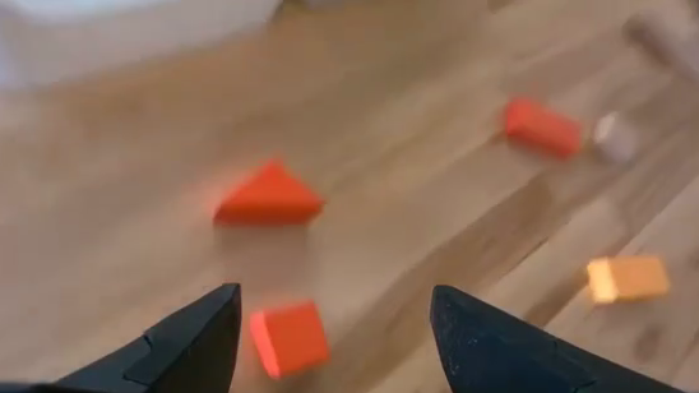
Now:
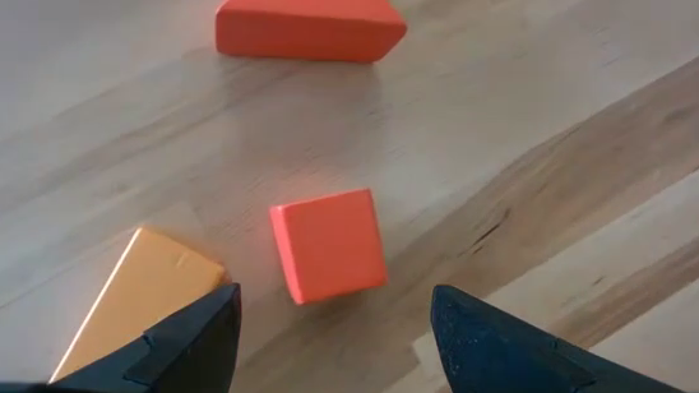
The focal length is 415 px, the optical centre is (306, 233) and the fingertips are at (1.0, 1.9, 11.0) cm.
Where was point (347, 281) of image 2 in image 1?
[306, 358]
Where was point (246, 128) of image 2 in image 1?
[234, 268]
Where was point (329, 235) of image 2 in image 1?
[292, 329]
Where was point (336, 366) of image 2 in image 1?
out of view
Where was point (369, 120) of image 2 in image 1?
[307, 258]
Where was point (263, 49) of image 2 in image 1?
[244, 222]
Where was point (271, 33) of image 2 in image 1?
[249, 214]
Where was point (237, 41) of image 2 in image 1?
[229, 218]
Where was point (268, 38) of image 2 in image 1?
[247, 216]
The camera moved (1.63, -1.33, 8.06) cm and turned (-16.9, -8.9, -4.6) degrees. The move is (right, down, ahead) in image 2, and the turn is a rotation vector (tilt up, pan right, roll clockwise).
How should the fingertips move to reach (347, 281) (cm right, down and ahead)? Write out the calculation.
Match in image 1: (306, 358)
Lens distortion: small
Corrected for the turn = (306, 358) rotated by (16.9, 8.9, 4.6) degrees = (365, 235)
Disparity in y = 235 - 281 = -46 px
Pixels from centre = 235 - 233 = 2 px
Depth = (focal length * move down - pixels from centre * move ahead) / disparity = (415 * (-1.33) - 2 * 8.06) / (-46) = (-551.95 - 16.12) / (-46) = -568.07 / (-46) = 12.3 cm
Right of the camera = (x - centre x) * depth / focal length = (347 - 306) * 12.3 / 415 = 1.2 cm
Down from the camera = (y - centre y) * depth / focal length = (281 - 233) * 12.3 / 415 = 1.4 cm
Offset = (right, down, depth) - fingertips = (1.2, 1.4, 12.3) - (1.0, 1.9, 11.0) = (0.2, -0.5, 1.3) cm
Would closing now pinch that exact spot? maybe
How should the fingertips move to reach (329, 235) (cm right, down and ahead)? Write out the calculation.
Match in image 1: (292, 329)
Lens distortion: small
Corrected for the turn = (292, 329) rotated by (16.9, 8.9, 4.6) degrees = (354, 206)
Disparity in y = 206 - 235 = -29 px
Pixels from centre = 206 - 233 = -27 px
Depth = (focal length * move down - pixels from centre * move ahead) / disparity = (415 * (-1.33) - (-27) * 8.06) / (-29) = (-551.95 - (-217.62)) / (-29) = -334.33 / (-29) = 11.5 cm
Right of the camera = (x - centre x) * depth / focal length = (329 - 306) * 11.5 / 415 = 0.6 cm
Down from the camera = (y - centre y) * depth / focal length = (235 - 233) * 11.5 / 415 = 0.1 cm
Offset = (right, down, depth) - fingertips = (0.6, 0.1, 11.5) - (1.0, 1.9, 11.0) = (-0.4, -1.8, 0.5) cm
Would closing now pinch that exact spot? maybe
